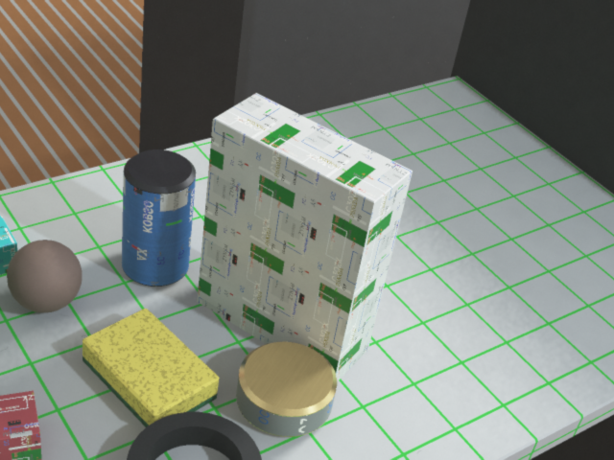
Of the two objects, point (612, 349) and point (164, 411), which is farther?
point (612, 349)

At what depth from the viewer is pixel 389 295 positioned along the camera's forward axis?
98.6 cm

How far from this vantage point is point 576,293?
102.8 cm

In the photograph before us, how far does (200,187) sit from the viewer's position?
1.083 m

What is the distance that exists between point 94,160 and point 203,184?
138.8 centimetres

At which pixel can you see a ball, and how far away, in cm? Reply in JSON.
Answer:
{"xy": [44, 276], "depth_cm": 86.2}

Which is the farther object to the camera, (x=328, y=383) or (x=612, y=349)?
(x=612, y=349)

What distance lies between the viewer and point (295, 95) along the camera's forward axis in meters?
1.974

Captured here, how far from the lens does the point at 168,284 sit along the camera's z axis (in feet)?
3.112

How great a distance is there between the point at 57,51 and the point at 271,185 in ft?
7.028

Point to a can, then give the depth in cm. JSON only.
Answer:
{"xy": [157, 217], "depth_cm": 89.1}

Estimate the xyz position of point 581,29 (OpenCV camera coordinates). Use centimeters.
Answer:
(32.3, -23.7, 115.4)

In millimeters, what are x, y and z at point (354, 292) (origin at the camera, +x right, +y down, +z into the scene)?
(39, 52, 811)

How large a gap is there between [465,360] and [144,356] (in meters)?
0.304

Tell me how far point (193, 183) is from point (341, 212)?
7.11 inches

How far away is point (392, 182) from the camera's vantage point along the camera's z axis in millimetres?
774

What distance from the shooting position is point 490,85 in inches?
51.44

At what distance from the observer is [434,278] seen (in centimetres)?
101.6

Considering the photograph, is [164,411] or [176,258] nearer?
[164,411]
